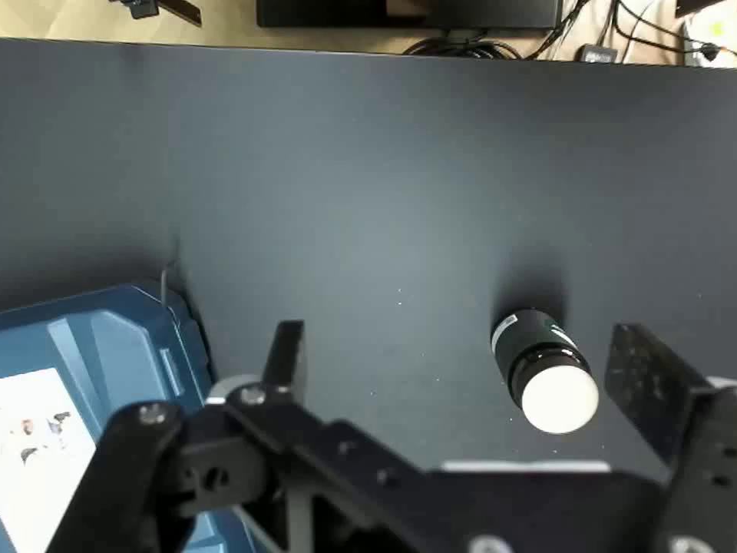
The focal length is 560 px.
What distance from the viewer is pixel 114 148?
0.491 meters

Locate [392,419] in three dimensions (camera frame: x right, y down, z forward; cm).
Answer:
(2.4, 14.2, 55.7)

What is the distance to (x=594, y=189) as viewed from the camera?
0.486 metres

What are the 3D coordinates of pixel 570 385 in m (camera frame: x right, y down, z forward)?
(0.145, 0.079, 0.409)

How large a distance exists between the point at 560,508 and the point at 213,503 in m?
0.068

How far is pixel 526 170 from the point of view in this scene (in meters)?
0.484

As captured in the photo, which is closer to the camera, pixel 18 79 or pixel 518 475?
pixel 518 475

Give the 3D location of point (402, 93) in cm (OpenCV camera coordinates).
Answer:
(2.8, -15.2, 47.0)

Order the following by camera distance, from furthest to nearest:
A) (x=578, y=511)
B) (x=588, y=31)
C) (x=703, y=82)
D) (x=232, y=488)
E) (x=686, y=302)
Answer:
(x=588, y=31), (x=686, y=302), (x=703, y=82), (x=232, y=488), (x=578, y=511)

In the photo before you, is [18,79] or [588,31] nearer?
[18,79]

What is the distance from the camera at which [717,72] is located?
0.458m

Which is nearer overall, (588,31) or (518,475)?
(518,475)

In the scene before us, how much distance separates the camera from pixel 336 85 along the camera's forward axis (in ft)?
1.540

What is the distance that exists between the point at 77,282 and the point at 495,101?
1.354 feet

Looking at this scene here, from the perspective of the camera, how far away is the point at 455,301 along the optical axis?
1.704 feet

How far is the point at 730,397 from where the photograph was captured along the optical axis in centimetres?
11.8

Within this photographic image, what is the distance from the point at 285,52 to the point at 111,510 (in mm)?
440

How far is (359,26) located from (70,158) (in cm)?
82.7

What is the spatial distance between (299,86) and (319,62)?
2.6 cm

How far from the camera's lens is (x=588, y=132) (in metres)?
0.473

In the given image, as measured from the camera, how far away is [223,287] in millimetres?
523

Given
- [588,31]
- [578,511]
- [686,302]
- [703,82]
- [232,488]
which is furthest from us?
[588,31]

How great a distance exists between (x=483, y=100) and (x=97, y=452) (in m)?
0.436
